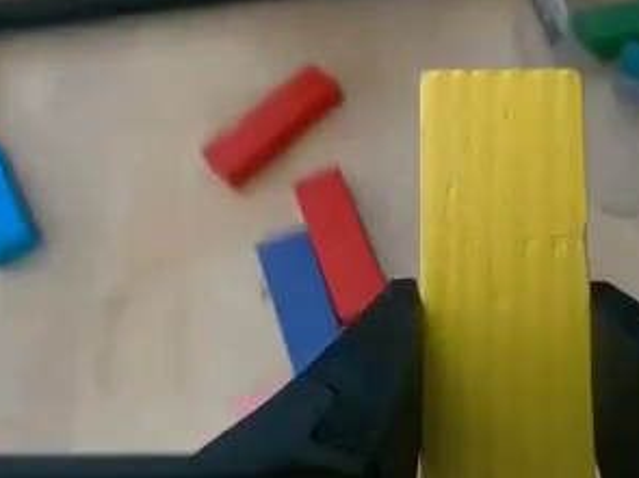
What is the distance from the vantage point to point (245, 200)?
36.2cm

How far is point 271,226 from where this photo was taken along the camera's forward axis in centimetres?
35.2

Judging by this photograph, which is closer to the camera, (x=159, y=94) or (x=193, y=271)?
(x=193, y=271)

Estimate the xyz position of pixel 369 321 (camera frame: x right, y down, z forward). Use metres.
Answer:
(0.007, 0.010, 0.091)

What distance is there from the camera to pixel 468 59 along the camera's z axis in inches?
14.76

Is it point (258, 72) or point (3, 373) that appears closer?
point (3, 373)

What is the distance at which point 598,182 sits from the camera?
12.68 inches

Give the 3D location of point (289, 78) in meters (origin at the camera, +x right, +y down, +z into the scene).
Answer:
(-0.015, -0.085, 0.375)

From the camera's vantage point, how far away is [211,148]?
1.197ft

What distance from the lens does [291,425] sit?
66 millimetres

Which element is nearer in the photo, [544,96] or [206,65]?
[544,96]

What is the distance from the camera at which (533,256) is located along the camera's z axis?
9.2cm

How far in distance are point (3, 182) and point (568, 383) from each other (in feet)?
1.154

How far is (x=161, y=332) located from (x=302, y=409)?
27.8 cm

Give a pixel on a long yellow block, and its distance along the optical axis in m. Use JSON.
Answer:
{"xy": [501, 178], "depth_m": 0.095}

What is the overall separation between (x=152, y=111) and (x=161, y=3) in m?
0.076

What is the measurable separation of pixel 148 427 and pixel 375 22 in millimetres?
245

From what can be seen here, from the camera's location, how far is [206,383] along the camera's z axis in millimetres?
321
